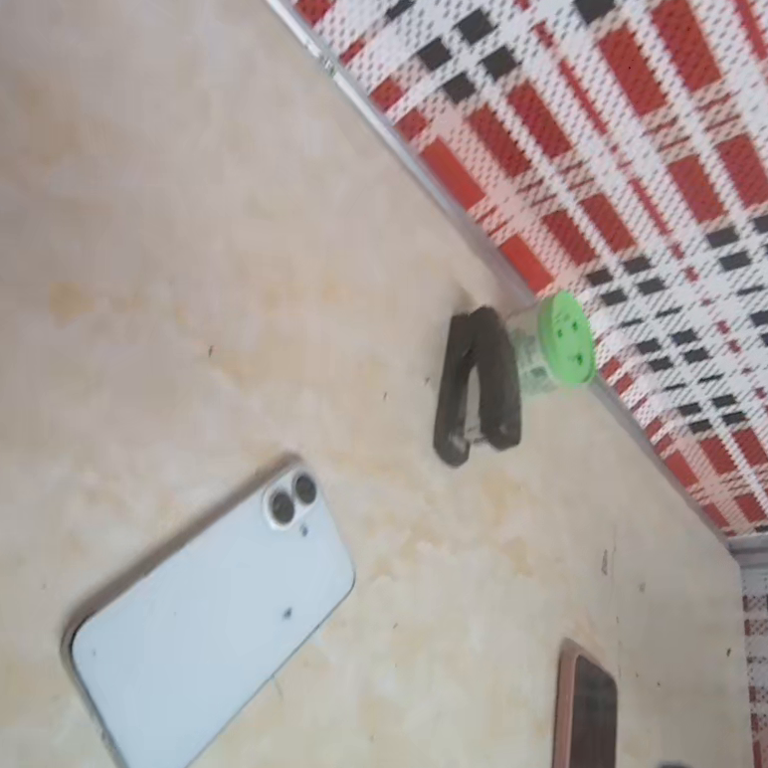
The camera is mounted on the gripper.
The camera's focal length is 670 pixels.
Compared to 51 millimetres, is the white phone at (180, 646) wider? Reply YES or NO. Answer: YES
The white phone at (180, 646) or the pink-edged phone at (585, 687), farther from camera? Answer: the pink-edged phone
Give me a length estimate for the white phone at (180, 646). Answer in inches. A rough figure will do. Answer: about 6 inches
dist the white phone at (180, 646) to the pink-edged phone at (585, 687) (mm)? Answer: about 349 millimetres
